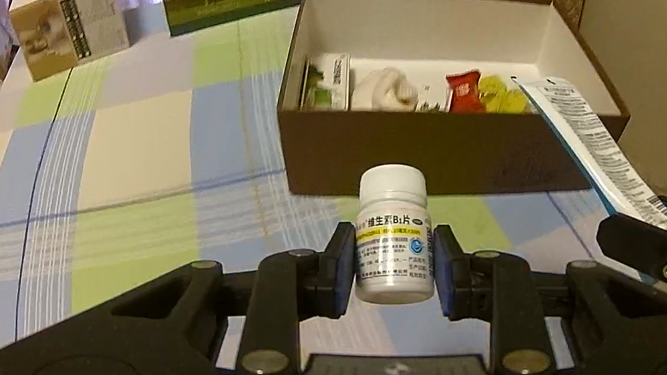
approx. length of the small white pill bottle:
0.048 m
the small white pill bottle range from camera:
0.142 m
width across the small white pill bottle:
0.025 m
